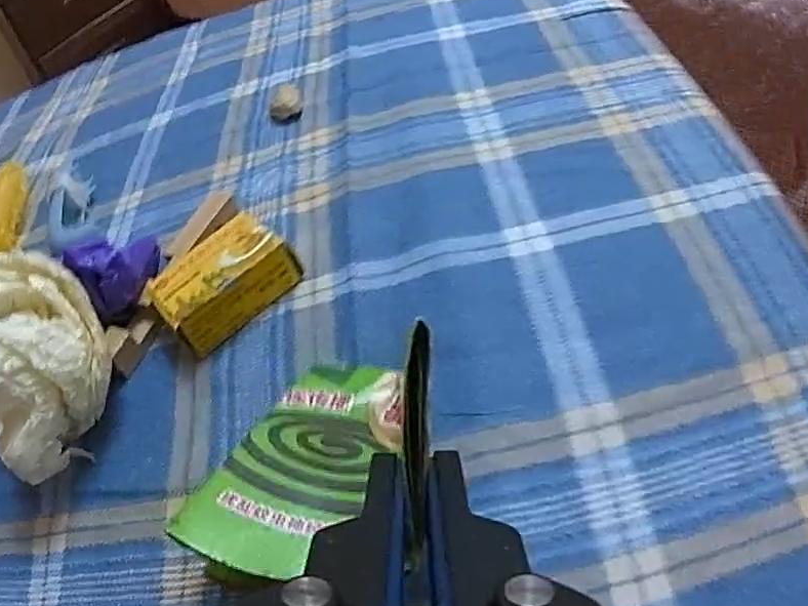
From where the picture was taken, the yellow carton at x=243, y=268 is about 18.1 cm away.
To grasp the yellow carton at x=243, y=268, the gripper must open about 4.2 cm.
